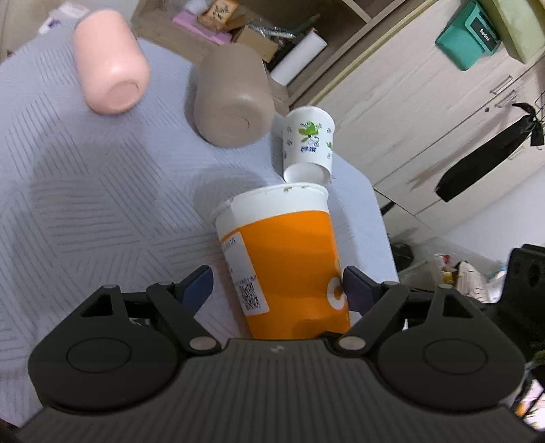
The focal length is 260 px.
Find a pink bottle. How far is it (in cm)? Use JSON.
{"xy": [112, 66], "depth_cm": 13.4}
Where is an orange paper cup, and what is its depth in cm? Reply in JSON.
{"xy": [275, 232], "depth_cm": 13.7}
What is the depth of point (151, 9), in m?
0.438
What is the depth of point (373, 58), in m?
0.476
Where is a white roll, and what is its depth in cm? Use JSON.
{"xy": [313, 43], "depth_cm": 55.7}
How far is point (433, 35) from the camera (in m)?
0.397
